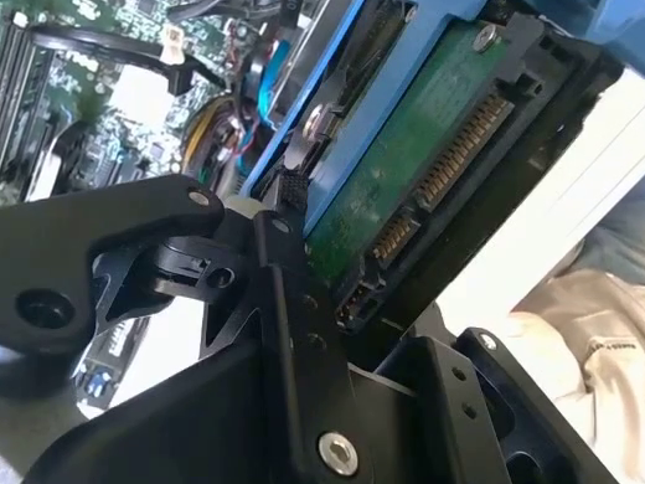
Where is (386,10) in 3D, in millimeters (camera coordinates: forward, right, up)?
(145, 19, 69)

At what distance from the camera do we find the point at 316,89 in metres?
0.168

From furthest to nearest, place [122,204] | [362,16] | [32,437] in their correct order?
1. [362,16]
2. [122,204]
3. [32,437]

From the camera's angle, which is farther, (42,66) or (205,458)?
(42,66)

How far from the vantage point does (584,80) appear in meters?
0.082

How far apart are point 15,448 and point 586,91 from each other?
98mm

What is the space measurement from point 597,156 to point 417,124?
0.445 meters

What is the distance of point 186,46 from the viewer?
384 millimetres

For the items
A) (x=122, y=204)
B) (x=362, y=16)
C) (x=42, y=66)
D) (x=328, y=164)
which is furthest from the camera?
(x=42, y=66)

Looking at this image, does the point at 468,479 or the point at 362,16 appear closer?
the point at 468,479

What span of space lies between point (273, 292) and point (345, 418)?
27 mm

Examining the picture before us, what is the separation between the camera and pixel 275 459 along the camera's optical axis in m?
0.064

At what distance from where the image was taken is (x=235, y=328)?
98 mm

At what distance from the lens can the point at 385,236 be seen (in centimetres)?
10.5

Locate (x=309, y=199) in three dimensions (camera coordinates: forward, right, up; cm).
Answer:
(13.6, -0.4, 1.2)

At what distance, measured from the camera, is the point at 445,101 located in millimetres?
101

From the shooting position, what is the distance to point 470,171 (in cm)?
9.2

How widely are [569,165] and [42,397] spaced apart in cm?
50.7

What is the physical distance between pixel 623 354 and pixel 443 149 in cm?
63.0

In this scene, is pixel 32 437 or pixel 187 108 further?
pixel 187 108

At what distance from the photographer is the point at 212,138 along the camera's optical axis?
367 mm

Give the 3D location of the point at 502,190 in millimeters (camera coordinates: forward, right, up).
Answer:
(92, 33, 10)

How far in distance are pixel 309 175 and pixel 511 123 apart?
6.9 cm
